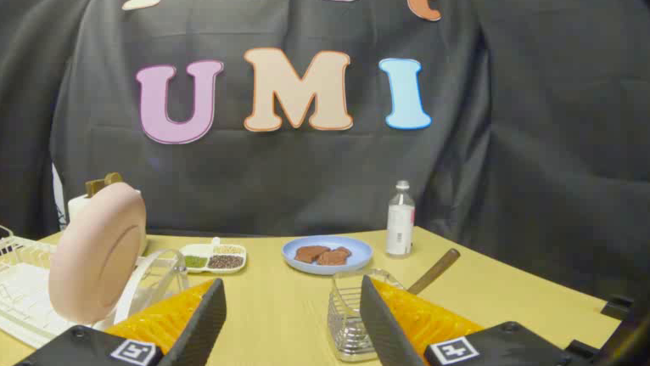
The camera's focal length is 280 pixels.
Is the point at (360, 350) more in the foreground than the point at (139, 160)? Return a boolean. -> true
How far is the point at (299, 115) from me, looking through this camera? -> 86.2 cm
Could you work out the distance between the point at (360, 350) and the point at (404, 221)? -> 41.8 cm
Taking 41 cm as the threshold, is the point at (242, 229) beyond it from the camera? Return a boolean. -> true
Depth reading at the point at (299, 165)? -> 88.3 cm
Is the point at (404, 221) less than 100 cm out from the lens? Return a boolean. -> true
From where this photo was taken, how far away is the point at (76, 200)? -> 37.0 cm
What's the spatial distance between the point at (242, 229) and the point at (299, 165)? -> 30.5 cm
